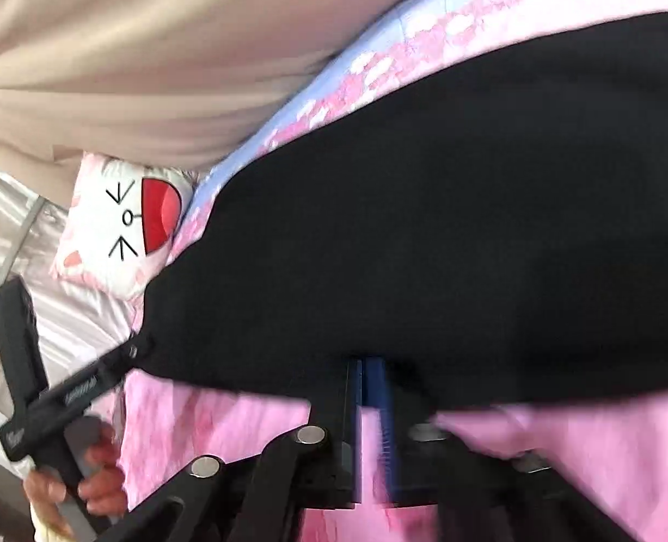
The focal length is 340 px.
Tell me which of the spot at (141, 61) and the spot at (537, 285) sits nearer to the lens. spot at (537, 285)
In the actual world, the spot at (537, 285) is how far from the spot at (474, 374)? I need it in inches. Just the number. 1.3
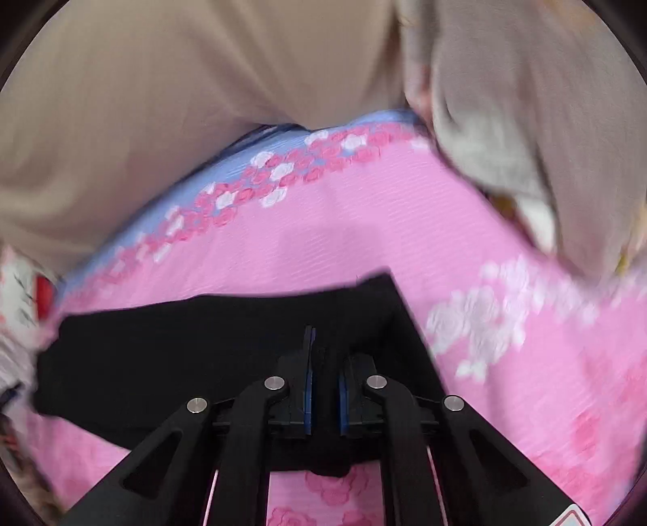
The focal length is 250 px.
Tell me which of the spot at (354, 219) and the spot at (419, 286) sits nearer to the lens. spot at (419, 286)
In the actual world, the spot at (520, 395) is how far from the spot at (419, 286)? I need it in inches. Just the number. 4.5
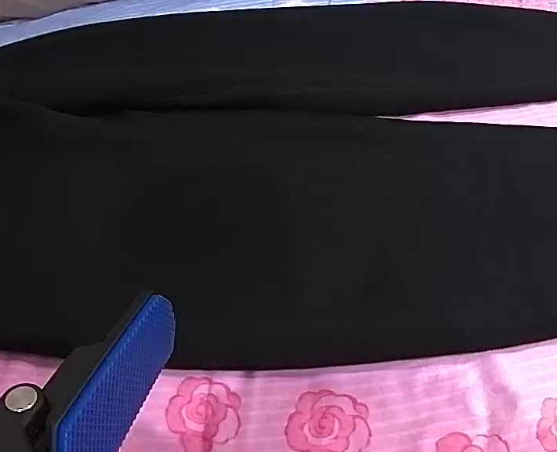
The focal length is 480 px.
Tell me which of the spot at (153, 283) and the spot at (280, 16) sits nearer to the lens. spot at (153, 283)
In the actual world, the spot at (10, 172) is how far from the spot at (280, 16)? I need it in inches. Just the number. 11.3
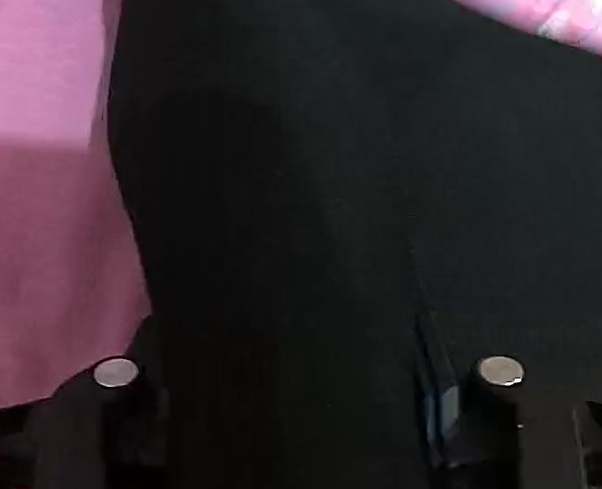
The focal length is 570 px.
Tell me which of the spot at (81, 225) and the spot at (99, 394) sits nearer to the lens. spot at (99, 394)
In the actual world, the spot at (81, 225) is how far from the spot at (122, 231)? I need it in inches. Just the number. 0.5
